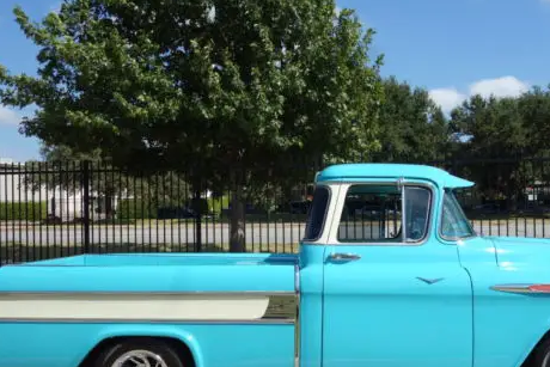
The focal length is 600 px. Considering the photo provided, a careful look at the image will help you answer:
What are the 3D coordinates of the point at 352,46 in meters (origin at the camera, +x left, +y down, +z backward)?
(-1.71, -3.03, -13.32)

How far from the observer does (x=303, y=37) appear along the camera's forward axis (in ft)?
41.9

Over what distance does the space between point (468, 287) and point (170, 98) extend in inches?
353

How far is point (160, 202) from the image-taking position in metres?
37.1

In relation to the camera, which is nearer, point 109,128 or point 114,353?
point 114,353

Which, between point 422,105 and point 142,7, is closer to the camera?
point 142,7

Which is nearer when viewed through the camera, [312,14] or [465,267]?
[465,267]

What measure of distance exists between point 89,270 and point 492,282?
3128 mm

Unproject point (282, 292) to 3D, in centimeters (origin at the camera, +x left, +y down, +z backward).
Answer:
(-6, 82, -454)

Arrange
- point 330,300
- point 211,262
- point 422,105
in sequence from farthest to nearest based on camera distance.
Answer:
point 422,105 → point 211,262 → point 330,300

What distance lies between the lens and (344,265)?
462 centimetres

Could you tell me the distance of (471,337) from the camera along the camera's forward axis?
441 centimetres

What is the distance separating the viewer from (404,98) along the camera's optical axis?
4528cm

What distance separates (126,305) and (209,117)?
7.60 m

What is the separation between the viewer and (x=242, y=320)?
4.56m

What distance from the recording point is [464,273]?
14.8 ft

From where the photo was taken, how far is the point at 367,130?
15.1m

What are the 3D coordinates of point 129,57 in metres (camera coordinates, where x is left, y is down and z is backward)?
(2.85, -2.47, -12.18)

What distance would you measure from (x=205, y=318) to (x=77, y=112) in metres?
8.44

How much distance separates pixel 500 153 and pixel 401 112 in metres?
8.33

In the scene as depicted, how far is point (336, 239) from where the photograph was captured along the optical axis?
15.5 ft

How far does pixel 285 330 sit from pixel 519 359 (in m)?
1.78

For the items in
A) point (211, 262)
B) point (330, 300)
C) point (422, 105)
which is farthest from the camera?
point (422, 105)
